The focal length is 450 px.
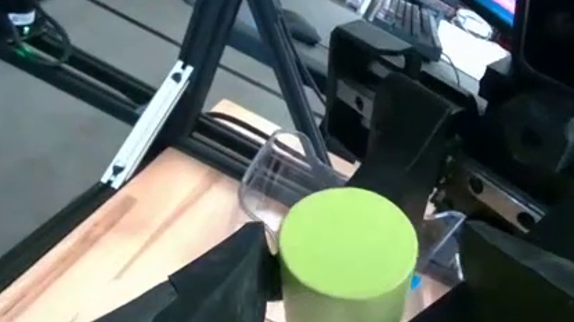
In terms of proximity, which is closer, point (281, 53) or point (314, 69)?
point (281, 53)

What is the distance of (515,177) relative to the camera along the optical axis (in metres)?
0.142

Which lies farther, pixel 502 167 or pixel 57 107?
pixel 57 107

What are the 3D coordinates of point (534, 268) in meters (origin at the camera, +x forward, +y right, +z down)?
(0.075, 0.044, 0.019)

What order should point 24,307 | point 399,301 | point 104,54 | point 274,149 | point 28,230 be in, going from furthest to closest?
point 104,54 > point 28,230 > point 274,149 > point 24,307 > point 399,301

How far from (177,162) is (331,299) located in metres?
0.476

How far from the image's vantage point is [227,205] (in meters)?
0.515

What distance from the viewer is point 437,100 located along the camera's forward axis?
14.0cm

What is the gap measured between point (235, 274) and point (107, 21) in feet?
9.343

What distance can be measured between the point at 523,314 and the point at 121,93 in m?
0.576

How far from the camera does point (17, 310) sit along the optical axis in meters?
0.334

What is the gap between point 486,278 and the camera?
90 mm

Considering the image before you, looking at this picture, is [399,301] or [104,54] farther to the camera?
[104,54]

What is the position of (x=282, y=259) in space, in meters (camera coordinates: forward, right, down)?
(0.091, -0.001, 0.020)

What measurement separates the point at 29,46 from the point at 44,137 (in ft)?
4.153

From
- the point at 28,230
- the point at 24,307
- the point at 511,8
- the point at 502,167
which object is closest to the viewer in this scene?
the point at 502,167

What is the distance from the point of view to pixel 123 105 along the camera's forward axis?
0.558 m

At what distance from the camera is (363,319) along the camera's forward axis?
0.090 metres

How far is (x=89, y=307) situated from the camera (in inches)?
13.99

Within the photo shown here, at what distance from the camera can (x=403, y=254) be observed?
0.092 metres

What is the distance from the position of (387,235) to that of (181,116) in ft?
1.531

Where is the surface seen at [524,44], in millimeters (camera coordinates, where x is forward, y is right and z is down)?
(136, 76, -37)

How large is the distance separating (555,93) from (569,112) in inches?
0.42
